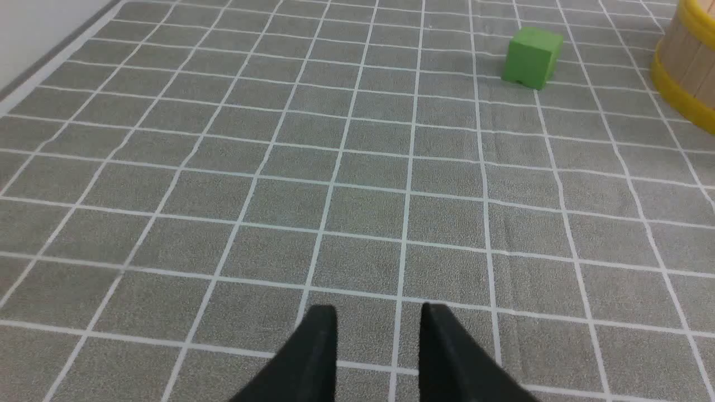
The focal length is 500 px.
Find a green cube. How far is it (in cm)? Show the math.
Location: (534, 43)
Edges: (523, 85), (539, 29)
Size in the image = sqrt((539 - 523)^2 + (85 - 29)^2) = 58 px
Actual size: about 4.5 cm
Distance = focal length * actual size / size in the image = 500 * 4.5 / 58 = 38.8 cm
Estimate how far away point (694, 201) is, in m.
0.320
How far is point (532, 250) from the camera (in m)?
0.283
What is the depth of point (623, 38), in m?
0.492
